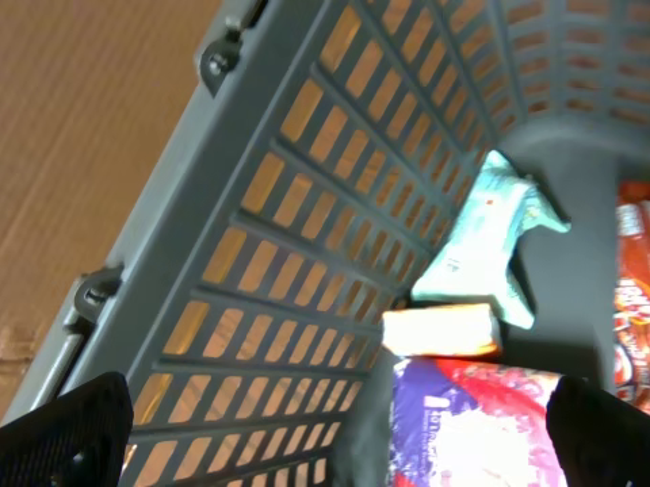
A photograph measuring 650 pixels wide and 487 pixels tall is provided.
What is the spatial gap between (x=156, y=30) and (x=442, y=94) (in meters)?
0.226

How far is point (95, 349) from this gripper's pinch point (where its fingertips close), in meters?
0.113

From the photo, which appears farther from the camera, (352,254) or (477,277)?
(477,277)

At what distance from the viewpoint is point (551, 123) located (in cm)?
33.3

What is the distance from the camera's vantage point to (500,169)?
330 mm

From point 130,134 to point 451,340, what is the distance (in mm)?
289

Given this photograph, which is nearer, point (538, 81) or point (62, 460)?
point (62, 460)

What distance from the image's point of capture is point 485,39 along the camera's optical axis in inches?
10.27

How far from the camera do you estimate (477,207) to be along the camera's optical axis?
0.319 m

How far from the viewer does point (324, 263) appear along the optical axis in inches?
9.82

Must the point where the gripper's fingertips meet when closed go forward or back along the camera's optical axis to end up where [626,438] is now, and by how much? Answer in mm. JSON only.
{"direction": "back", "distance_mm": 26}

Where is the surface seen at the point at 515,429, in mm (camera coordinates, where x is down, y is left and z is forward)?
(109, -111, 253)

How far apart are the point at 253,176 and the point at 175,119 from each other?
0.739 ft

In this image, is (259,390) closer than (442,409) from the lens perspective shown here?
Yes

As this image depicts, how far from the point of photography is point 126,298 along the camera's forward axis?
16.8cm

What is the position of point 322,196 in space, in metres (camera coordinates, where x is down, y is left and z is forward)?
(-0.024, 0.001, 0.225)

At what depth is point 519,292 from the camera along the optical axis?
302 millimetres

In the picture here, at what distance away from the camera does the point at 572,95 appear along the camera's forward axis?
303 mm

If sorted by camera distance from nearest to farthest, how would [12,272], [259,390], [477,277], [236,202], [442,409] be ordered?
[236,202] → [259,390] → [442,409] → [477,277] → [12,272]

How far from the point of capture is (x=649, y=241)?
0.265m

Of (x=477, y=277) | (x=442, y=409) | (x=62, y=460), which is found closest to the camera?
(x=62, y=460)

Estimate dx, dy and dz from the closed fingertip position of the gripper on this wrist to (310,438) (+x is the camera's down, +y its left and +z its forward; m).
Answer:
(0.110, 0.012, 0.227)

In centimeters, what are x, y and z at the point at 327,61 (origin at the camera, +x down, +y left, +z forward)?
(-7.9, -0.1, 19.1)

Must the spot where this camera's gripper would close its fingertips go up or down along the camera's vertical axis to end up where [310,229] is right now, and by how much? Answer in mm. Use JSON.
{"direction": "up", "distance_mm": 41}

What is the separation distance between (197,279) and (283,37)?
0.342 ft

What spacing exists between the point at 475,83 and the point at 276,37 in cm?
16.3

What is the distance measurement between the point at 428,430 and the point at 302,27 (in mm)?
240
